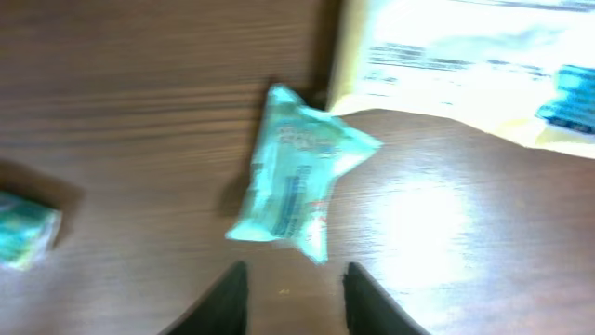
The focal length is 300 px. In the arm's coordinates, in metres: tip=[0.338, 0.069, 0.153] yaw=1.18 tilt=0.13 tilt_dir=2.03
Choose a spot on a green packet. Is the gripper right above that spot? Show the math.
Green packet: at (30, 221)
Spot straight below the gripper: (280, 155)
Error right in the picture ≈ -0.195 m
Error up in the picture ≈ -0.054 m
Picture right, in the arm's axes = (cos(yaw), sin(yaw)) = (cos(1.18), sin(1.18)) = (0.381, 0.925)
Picture up, in the arm's axes = (-sin(yaw), cos(yaw)) = (-0.925, 0.381)
Move = error right · picture right + error up · picture up = -0.195 · (0.381, 0.925) + (-0.054) · (-0.925, 0.381) = (-0.024, -0.201) m
Goal = tip + move = (0.338, 0.069) + (-0.024, -0.201) = (0.314, -0.132) m
Distance to move = √((-0.024)² + (-0.201)²) = 0.202 m
Lined up (within 0.02 m)? 0.202 ≥ 0.02, so no
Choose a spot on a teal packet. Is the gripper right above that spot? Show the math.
Teal packet: at (294, 128)
Spot straight below the gripper: (280, 155)
Error right in the picture ≈ 0.009 m
Error up in the picture ≈ 0.019 m
Picture right, in the arm's axes = (cos(yaw), sin(yaw)) = (cos(1.18), sin(1.18)) = (0.381, 0.925)
Picture up, in the arm's axes = (-sin(yaw), cos(yaw)) = (-0.925, 0.381)
Move = error right · picture right + error up · picture up = 0.009 · (0.381, 0.925) + 0.019 · (-0.925, 0.381) = (-0.014, 0.016) m
Goal = tip + move = (0.338, 0.069) + (-0.014, 0.016) = (0.324, 0.085) m
Distance to move = √((-0.014)² + 0.016²) = 0.021 m
Lined up (within 0.02 m)? 0.021 ≥ 0.02, so no
